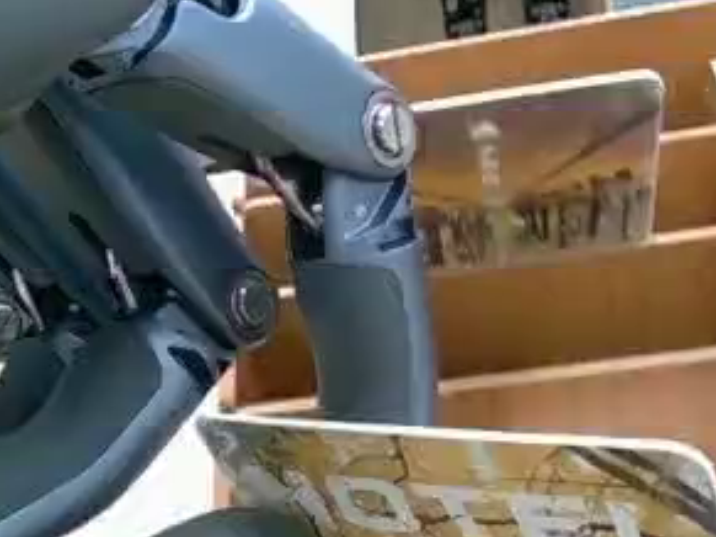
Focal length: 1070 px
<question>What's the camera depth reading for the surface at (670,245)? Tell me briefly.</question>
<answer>It's about 7.7 in away.</answer>
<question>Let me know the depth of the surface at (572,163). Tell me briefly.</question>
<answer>Depth: 7.3 in.</answer>
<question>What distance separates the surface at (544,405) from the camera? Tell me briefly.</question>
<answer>Looks like 7.1 in.</answer>
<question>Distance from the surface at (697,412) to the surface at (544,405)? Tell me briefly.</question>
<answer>Roughly 1.0 in.</answer>
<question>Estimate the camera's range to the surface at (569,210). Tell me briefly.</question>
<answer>The camera is 7.6 in from the surface at (569,210).</answer>
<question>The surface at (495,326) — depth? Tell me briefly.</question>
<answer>8.0 in from the camera.</answer>
